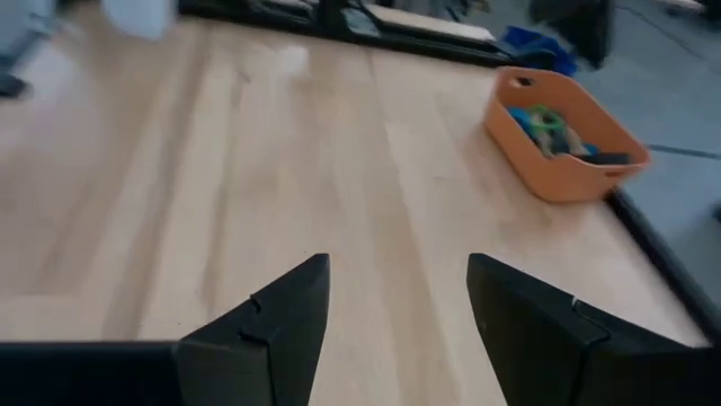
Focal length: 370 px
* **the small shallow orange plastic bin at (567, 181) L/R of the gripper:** Right.
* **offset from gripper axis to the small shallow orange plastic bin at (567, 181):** 23.0 centimetres right / 6.8 centimetres down.
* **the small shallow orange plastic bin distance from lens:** 42.9 centimetres.
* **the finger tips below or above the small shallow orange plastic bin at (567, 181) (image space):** Below.
